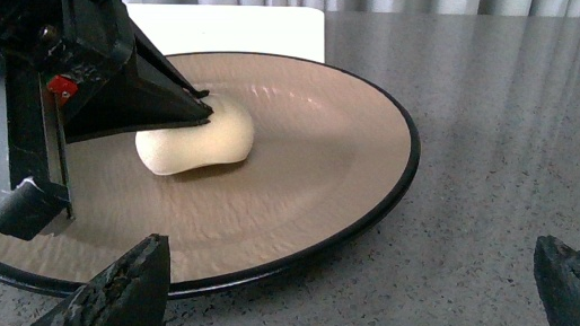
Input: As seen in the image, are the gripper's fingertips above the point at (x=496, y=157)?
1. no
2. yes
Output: 1.
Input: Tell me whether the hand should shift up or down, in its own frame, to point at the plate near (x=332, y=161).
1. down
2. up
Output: 1.
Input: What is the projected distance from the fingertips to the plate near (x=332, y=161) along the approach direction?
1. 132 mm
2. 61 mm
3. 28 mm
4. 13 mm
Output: 1.
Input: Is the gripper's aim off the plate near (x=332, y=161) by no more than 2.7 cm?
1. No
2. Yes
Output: 1.
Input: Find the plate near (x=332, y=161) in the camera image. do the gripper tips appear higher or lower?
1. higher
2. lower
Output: 2.
